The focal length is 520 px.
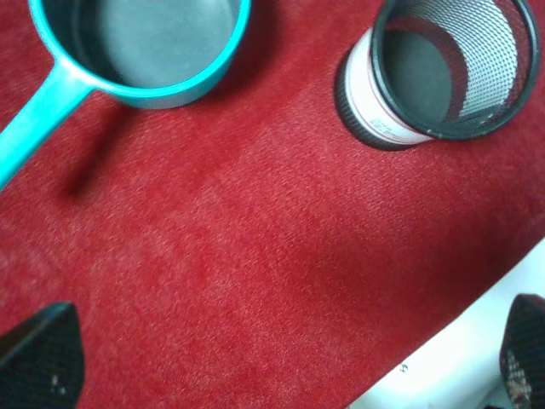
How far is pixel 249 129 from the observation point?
1.144 feet

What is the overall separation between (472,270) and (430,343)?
0.06 meters

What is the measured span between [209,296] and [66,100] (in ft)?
0.50

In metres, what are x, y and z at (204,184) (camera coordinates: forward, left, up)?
(0.345, 0.045, 0.012)

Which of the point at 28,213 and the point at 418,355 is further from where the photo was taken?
the point at 418,355

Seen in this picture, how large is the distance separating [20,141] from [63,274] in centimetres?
10.4

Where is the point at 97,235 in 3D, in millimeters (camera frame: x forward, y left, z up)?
(335, 112, -22)

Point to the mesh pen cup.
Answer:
(438, 72)

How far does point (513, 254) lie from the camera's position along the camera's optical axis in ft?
1.22

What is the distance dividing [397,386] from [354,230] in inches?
4.66

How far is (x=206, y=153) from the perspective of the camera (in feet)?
1.13

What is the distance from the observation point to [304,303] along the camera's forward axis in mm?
354

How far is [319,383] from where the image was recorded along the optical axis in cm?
35.5

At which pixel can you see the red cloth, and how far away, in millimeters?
(256, 238), 349 millimeters

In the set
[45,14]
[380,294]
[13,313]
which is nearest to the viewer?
[45,14]

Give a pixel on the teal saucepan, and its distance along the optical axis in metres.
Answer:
[140, 47], 0.335 metres

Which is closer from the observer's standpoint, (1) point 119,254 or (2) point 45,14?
(2) point 45,14

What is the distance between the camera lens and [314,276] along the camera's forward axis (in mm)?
355

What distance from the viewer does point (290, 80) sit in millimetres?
352

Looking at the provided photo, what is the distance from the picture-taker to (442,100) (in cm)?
35.8
